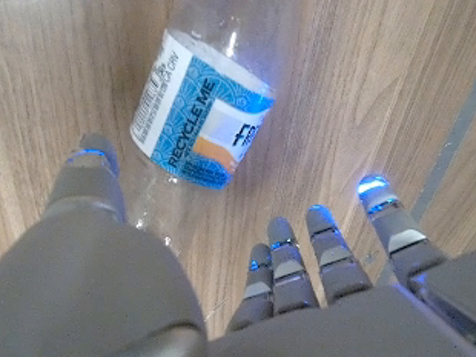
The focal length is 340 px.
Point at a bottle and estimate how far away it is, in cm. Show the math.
Position in the image: (221, 68)
Edge pixels: (160, 50), (273, 103)
Size in pixels = √((273 − 160)² + (103 − 50)²) = 125 px
True size ≈ 5.9 cm
Depth = focal length × true size ÷ size in pixels = 340 × 5.9 ÷ 125 = 16.0 cm
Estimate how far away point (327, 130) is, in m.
0.258
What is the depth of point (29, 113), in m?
0.205
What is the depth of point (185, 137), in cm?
16.7
